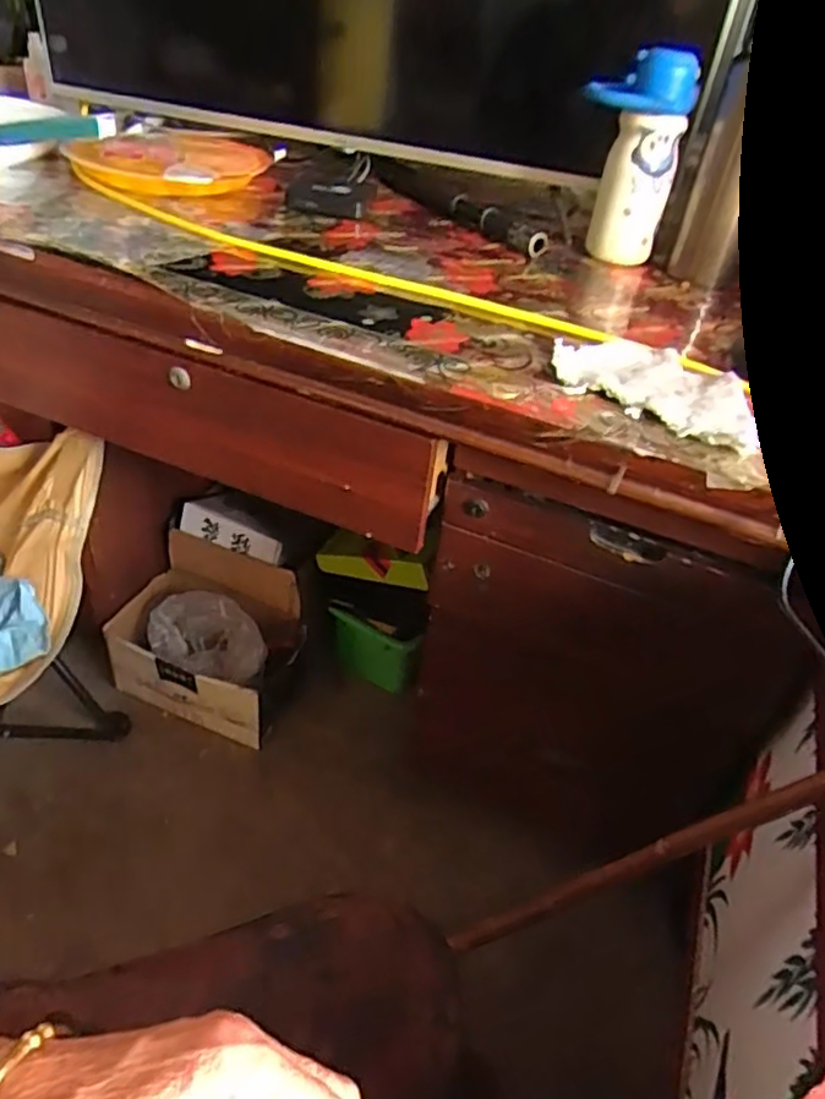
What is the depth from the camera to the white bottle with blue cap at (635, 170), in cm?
84.8
